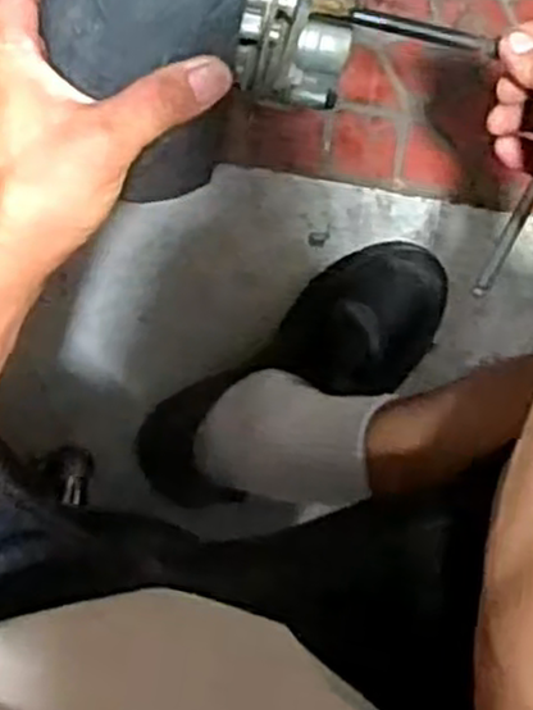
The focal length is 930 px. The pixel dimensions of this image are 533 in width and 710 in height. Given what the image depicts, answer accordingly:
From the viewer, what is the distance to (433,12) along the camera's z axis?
0.83 m

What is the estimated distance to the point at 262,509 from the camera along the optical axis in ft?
2.59

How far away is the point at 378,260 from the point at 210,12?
0.40 metres

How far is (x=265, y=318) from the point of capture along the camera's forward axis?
0.80 m

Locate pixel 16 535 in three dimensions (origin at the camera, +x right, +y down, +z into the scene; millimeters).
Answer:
(-126, 89, 468)

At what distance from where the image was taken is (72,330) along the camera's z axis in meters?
0.77

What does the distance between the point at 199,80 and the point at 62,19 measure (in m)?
0.07

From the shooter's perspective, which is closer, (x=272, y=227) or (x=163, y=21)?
(x=163, y=21)

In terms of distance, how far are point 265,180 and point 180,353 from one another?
0.16 metres

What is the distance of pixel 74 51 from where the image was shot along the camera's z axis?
39.6 centimetres

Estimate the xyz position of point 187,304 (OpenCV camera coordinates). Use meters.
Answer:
(-0.067, -0.044, 0.784)

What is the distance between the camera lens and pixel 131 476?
0.80 meters

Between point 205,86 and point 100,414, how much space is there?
441 millimetres

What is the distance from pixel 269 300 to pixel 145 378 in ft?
0.41

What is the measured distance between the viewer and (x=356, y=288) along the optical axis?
765 millimetres

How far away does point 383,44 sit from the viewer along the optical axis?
2.630 feet

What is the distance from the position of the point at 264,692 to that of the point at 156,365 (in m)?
0.44

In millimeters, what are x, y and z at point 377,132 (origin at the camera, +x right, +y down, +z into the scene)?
(93, -191, 799)

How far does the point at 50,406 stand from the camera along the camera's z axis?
776 mm
